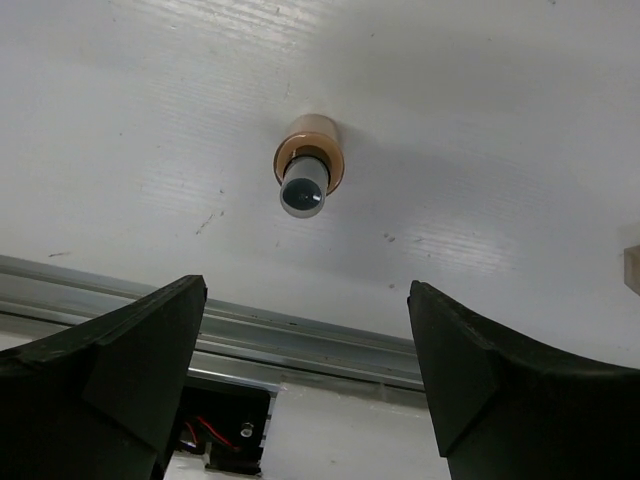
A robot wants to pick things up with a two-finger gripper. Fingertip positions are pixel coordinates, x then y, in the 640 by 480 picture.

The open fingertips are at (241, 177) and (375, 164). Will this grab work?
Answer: Yes

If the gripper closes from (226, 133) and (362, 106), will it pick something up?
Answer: No

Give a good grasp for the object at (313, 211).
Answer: [[262, 157], [350, 176]]

